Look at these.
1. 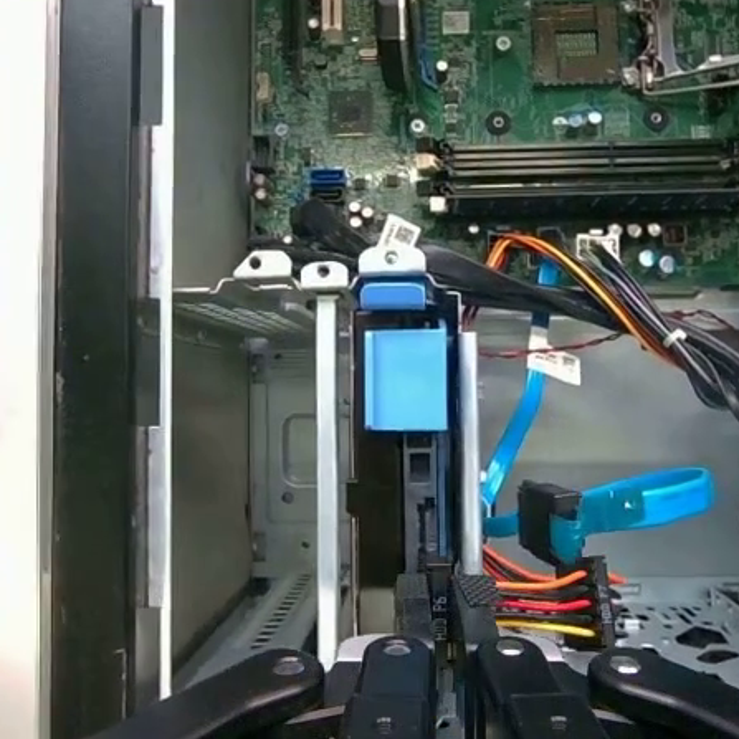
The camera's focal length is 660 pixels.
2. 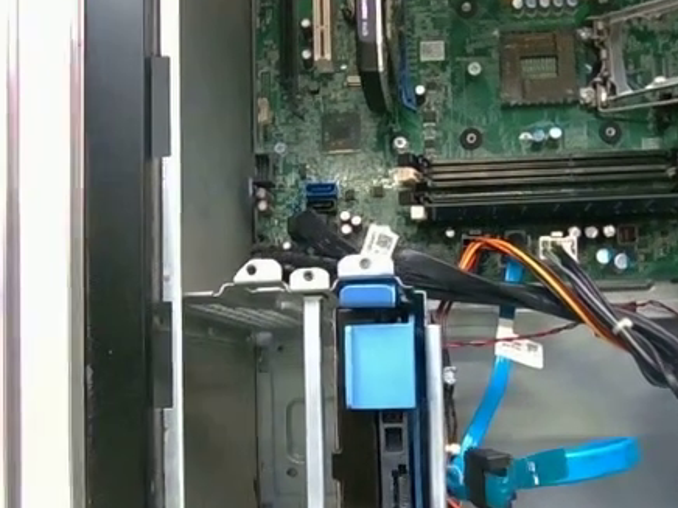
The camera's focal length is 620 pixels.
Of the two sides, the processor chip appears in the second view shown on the right.
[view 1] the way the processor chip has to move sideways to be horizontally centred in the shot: left.
